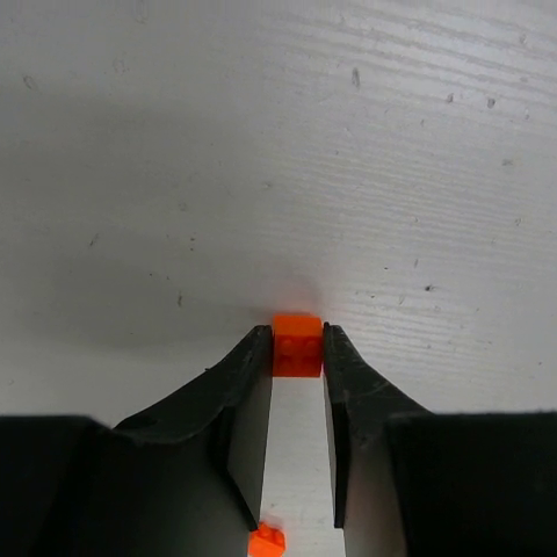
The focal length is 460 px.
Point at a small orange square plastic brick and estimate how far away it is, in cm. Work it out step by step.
Location: (298, 333)
Edges: (297, 316), (297, 376)
Apparent size = 376 - 316 = 60 px
Actual size ≈ 1.9 cm
Distance from the camera = focal length × actual size / apparent size = 460 × 1.9 / 60 = 14.6 cm
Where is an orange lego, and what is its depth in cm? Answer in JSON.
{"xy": [267, 539], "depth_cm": 18.4}
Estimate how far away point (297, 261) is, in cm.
14.8
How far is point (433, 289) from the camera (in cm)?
15.9
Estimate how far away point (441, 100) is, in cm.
13.7
